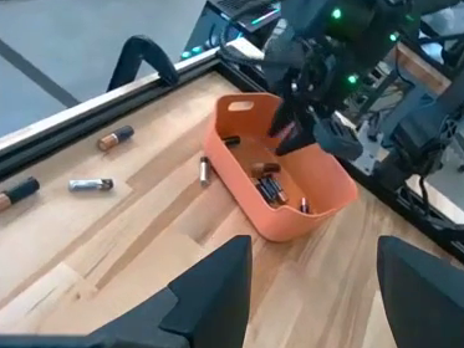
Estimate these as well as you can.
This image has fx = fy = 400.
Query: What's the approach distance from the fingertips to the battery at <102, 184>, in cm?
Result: Approximately 30.3 cm.
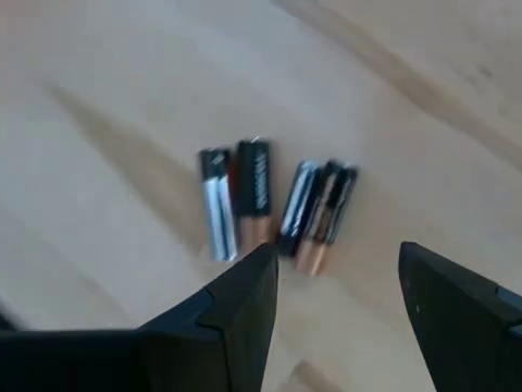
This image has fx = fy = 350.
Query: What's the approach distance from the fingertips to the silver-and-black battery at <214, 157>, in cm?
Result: Approximately 5.5 cm.
